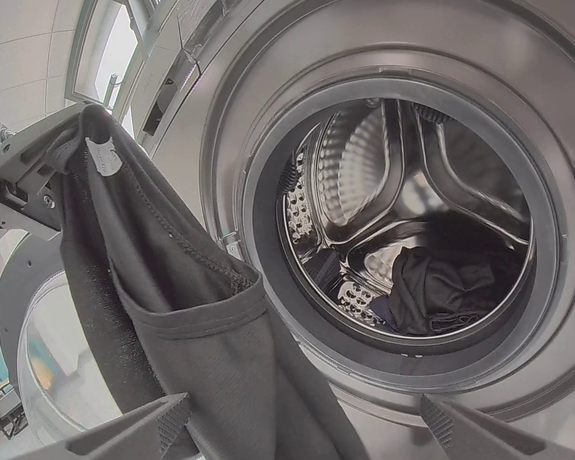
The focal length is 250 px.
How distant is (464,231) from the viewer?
14.67 inches

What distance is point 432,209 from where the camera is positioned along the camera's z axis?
404mm

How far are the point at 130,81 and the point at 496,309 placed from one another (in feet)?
7.629

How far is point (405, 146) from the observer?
16.02 inches

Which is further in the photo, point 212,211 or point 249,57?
point 212,211

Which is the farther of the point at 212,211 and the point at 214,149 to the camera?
the point at 212,211

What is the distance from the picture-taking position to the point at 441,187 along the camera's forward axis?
38.5cm

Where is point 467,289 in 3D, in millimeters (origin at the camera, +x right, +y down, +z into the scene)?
(227, 67, 259)

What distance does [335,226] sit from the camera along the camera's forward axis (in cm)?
56.8

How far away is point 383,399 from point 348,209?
1.243 ft

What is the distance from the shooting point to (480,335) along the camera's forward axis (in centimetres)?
20.3

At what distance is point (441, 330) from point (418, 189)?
0.257 metres

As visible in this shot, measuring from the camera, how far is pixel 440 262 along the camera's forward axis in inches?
11.69

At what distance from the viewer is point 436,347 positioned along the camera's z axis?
0.246m

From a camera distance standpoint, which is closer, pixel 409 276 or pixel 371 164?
pixel 409 276

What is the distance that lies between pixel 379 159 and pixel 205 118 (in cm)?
31.9

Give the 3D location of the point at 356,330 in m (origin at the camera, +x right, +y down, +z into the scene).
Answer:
(0.100, 0.144, 0.326)
